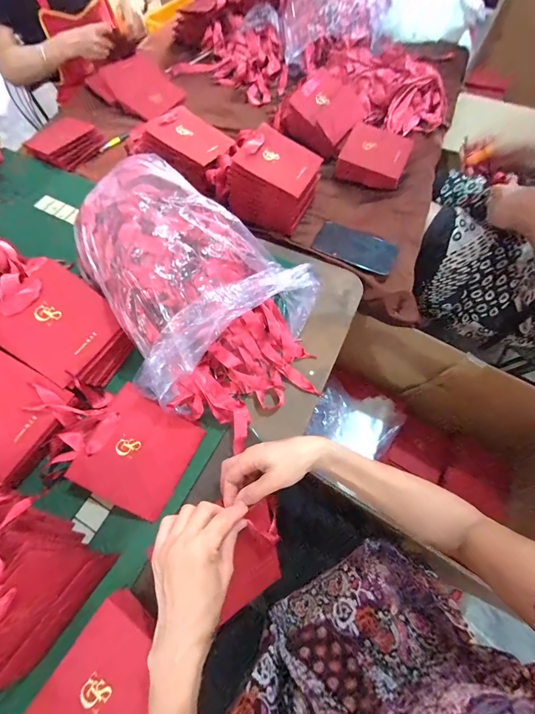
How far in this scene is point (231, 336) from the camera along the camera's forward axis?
0.479 meters

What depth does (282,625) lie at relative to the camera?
0.477 m

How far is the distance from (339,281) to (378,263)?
0.294 ft

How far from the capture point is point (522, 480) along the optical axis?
27.41 inches

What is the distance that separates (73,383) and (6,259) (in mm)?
247

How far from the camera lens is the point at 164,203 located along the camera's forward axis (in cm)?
45.5

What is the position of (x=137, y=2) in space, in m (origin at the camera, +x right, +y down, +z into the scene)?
(-0.349, -0.953, 0.840)

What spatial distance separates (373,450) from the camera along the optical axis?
789mm

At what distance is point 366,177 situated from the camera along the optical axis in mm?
676

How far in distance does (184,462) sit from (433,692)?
363 mm

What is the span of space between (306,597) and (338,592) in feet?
0.162

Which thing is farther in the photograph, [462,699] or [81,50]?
[81,50]

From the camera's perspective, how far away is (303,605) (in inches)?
18.37

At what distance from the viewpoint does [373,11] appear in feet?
2.703

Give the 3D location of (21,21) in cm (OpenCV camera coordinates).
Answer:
(-64.0, -87.2, 81.3)

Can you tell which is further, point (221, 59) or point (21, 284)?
point (221, 59)

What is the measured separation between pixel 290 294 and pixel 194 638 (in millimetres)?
432

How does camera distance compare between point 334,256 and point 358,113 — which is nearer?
point 334,256

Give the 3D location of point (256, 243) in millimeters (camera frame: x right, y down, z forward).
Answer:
(-18, -180, 495)

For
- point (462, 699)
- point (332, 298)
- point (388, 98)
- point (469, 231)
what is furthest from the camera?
point (388, 98)

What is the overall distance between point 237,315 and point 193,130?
0.455 meters

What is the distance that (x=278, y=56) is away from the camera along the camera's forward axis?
0.873 m

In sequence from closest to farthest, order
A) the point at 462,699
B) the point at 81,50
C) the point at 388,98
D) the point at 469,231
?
1. the point at 462,699
2. the point at 469,231
3. the point at 388,98
4. the point at 81,50
